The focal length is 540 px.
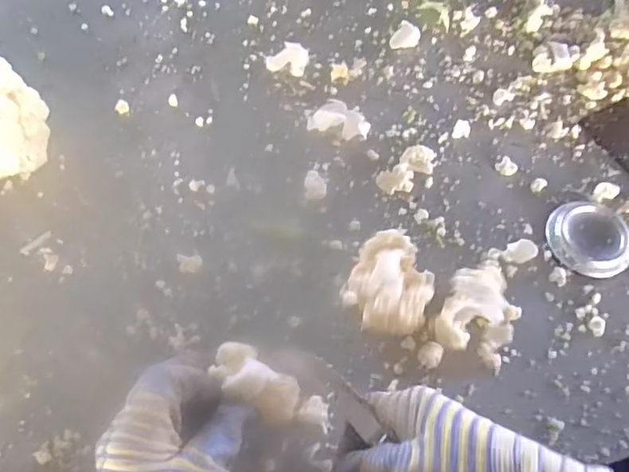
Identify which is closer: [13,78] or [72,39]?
[13,78]

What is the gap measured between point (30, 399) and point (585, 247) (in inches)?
15.88

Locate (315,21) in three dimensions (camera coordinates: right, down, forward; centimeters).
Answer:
(0.1, -20.7, 52.0)

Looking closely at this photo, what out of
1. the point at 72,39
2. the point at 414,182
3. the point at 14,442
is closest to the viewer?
the point at 14,442

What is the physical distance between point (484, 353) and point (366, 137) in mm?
193

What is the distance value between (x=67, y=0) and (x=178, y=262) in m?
0.32

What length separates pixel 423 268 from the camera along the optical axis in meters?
0.40

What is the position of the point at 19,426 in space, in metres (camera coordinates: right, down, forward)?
(-0.190, 0.122, 0.347)

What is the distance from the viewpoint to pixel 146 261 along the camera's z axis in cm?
40.0

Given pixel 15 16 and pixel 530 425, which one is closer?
pixel 530 425

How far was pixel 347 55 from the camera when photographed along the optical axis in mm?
499

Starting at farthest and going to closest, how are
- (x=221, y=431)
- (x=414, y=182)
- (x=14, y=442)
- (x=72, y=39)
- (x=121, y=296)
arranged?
(x=72, y=39) > (x=414, y=182) > (x=121, y=296) > (x=14, y=442) > (x=221, y=431)

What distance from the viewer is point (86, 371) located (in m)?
0.36

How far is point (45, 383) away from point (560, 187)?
40.8 centimetres

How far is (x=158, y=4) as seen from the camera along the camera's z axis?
0.53 meters

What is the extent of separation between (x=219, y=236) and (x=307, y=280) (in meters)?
0.08

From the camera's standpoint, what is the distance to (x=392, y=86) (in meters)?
0.48

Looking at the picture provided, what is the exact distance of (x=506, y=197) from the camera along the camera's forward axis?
43.1 cm

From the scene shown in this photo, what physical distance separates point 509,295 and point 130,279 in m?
0.28

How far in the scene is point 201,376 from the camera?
0.31 m

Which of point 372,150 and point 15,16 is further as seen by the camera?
point 15,16

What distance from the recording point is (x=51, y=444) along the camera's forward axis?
1.117ft

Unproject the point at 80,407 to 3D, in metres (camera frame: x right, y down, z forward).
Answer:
(-0.151, 0.110, 0.350)
